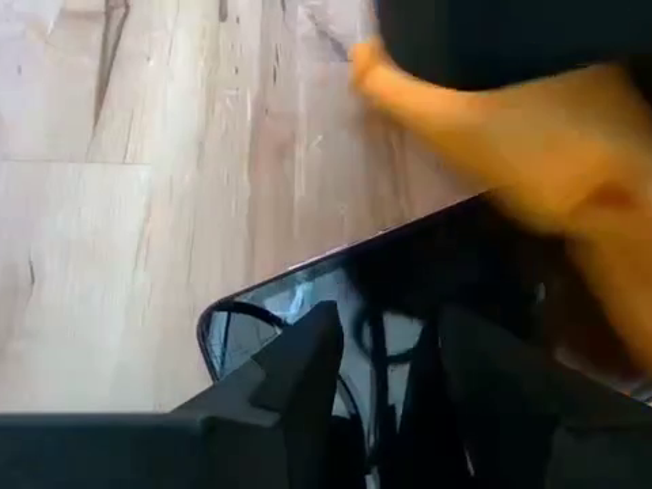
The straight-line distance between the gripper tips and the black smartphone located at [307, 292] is 26 mm.
